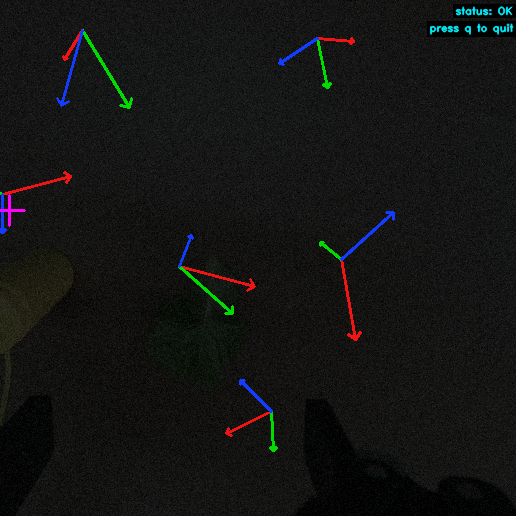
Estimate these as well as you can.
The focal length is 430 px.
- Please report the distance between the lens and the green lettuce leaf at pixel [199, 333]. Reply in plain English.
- It's 52.0 centimeters away.
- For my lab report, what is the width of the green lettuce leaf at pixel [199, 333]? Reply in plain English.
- About 14.0 centimeters.
